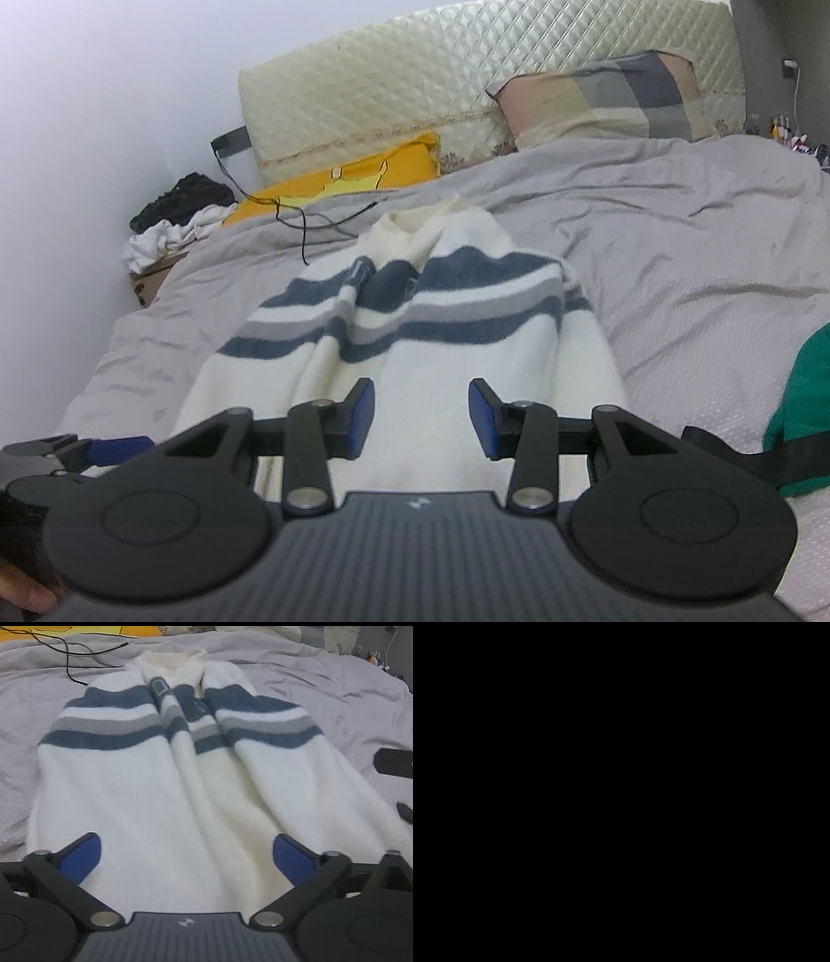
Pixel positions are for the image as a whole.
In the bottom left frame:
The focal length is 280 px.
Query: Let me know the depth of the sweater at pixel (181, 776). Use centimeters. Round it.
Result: Close to 29 cm.
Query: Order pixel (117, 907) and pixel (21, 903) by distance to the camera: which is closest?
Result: Should be pixel (21, 903).
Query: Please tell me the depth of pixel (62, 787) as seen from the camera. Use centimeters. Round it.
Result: It's roughly 27 cm from the lens.
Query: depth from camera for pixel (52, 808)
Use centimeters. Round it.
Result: Its depth is about 25 cm.
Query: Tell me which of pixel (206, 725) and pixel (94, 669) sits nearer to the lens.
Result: Pixel (206, 725) sits closer.
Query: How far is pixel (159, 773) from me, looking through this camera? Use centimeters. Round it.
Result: It's roughly 29 cm from the lens.
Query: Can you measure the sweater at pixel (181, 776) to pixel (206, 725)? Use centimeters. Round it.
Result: 14 cm
